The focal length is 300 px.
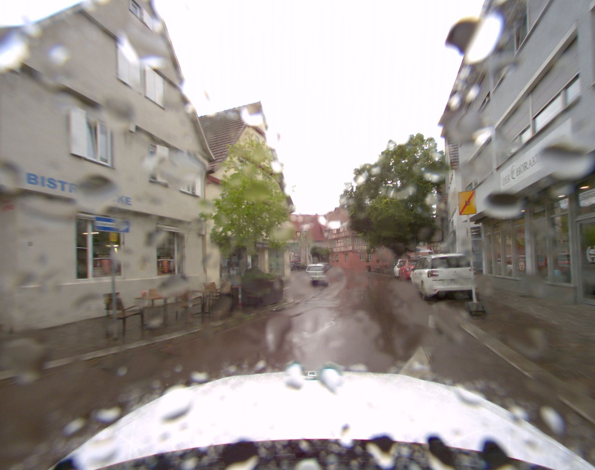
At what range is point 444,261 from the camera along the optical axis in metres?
8.02

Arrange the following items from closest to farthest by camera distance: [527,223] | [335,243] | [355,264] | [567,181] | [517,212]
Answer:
[567,181]
[527,223]
[517,212]
[355,264]
[335,243]

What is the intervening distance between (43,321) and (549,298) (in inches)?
557

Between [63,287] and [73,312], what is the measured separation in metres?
0.76

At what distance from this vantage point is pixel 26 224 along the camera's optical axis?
7759mm

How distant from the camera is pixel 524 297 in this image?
9016 mm

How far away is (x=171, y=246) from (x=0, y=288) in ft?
18.8

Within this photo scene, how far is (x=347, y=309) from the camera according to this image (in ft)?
30.0

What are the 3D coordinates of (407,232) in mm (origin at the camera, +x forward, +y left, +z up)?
(24915, -9435, 188)

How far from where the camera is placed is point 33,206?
7920 mm

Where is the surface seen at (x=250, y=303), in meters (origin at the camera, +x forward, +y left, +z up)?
(10.70, 1.69, -2.47)

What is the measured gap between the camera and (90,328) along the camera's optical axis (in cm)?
881

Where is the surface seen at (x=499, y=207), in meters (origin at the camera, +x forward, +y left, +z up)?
(11.49, -8.04, 1.06)

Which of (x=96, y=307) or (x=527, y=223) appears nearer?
(x=96, y=307)

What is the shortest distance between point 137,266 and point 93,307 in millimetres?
2016

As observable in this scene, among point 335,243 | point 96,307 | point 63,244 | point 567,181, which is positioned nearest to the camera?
point 567,181

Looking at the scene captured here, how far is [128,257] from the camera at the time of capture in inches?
409

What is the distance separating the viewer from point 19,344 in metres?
7.23

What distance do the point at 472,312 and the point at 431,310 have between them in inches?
42.4

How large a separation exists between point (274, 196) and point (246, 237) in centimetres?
200

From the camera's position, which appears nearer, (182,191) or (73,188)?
(73,188)

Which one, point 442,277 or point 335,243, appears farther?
point 335,243

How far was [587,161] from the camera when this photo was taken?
620 centimetres
